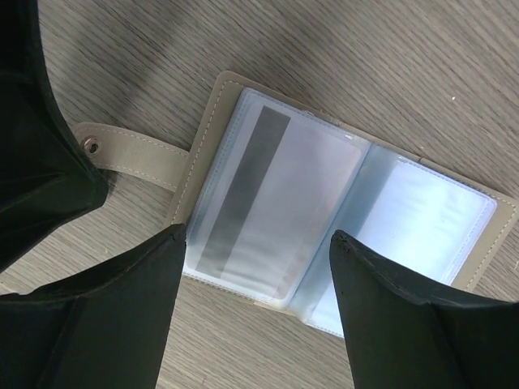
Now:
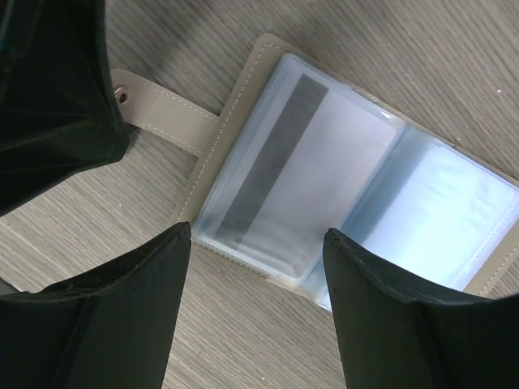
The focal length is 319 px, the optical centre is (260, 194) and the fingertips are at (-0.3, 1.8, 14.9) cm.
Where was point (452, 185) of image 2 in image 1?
[421, 198]
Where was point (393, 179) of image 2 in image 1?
[365, 196]
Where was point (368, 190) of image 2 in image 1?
[342, 208]
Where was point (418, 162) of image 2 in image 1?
[386, 178]
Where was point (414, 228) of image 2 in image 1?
[390, 242]
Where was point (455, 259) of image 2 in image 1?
[433, 268]
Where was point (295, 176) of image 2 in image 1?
[269, 202]
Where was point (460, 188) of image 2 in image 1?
[429, 200]
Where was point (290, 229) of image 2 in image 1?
[269, 253]
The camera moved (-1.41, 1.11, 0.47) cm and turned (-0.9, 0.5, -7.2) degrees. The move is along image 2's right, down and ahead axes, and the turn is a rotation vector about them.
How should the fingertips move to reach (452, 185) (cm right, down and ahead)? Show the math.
Match in image 1: (421, 198)
Lens distortion: small
With the camera's turn undone = (421, 198) rotated by (0.9, -0.5, 7.2) degrees = (416, 213)
Shift in x = 416 - 452 = -36 px
Pixels from centre = 416 - 260 = 156 px
Depth = (focal length * move right - pixels from centre * move ahead) / shift = (319 * (-1.41) - 156 * 0.47) / (-36) = (-449.79 - 73.32) / (-36) = -523.11 / (-36) = 14.5 cm
Right of the camera = (x - centre x) * depth / focal length = (452 - 260) * 14.5 / 319 = 8.7 cm
Down from the camera = (y - centre y) * depth / focal length = (185 - 194) * 14.5 / 319 = -0.4 cm
From the fingertips = (right, down, depth) - fingertips = (8.7, -0.4, 14.5) - (-0.3, 1.8, 14.9) = (9.0, -2.2, -0.4) cm
Is that point where the fingertips would close? no
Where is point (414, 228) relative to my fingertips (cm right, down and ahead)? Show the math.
Match in image 1: (390, 242)
Lens distortion: small
With the camera's turn undone = (390, 242) rotated by (0.9, -0.5, 7.2) degrees = (380, 252)
Shift in x = 380 - 414 = -34 px
Pixels from centre = 380 - 260 = 120 px
Depth = (focal length * move right - pixels from centre * move ahead) / shift = (319 * (-1.41) - 120 * 0.47) / (-34) = (-449.79 - 56.4) / (-34) = -506.19 / (-34) = 14.9 cm
Right of the camera = (x - centre x) * depth / focal length = (414 - 260) * 14.9 / 319 = 7.2 cm
Down from the camera = (y - centre y) * depth / focal length = (228 - 194) * 14.9 / 319 = 1.6 cm
From the fingertips = (right, down, depth) - fingertips = (7.2, 1.6, 14.9) - (-0.3, 1.8, 14.9) = (7.5, -0.2, 0.0) cm
Is that point where the fingertips would close? no
